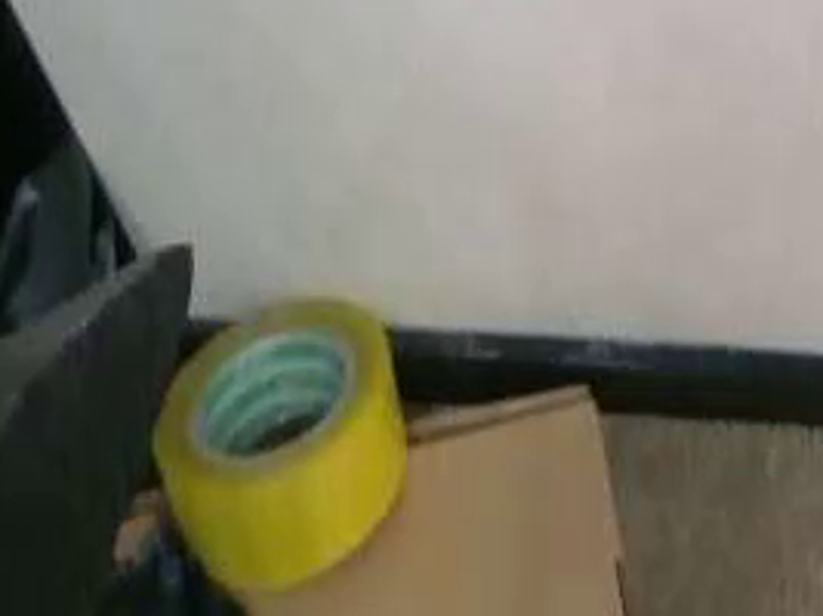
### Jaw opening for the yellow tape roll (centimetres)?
roughly 11.4 centimetres

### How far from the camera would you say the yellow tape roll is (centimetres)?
roughly 50.4 centimetres

